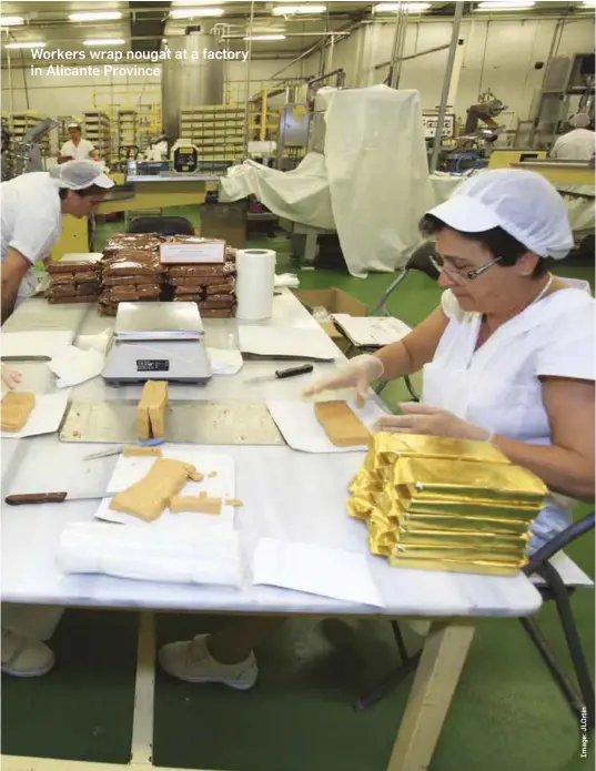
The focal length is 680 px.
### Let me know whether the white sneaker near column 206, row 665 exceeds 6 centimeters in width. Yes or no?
yes

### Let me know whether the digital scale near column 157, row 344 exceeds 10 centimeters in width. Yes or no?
yes

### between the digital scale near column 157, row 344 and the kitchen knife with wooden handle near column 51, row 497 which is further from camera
Farther: the digital scale

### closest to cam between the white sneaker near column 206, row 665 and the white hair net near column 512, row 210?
It looks like the white hair net is nearer.

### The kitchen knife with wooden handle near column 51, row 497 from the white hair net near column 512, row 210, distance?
37.4 inches or so.

